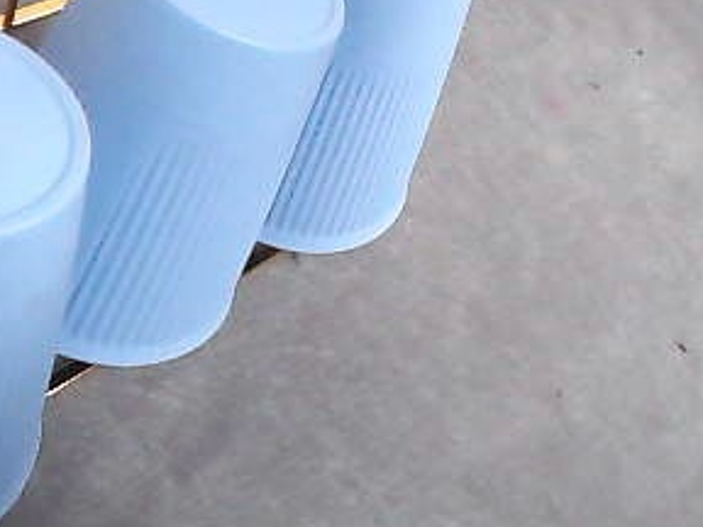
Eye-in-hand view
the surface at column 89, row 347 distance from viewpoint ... 302 mm
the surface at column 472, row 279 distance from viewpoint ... 451 mm
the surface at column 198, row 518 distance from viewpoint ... 345 mm
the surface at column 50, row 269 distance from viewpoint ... 212 mm
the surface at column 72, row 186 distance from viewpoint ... 206 mm
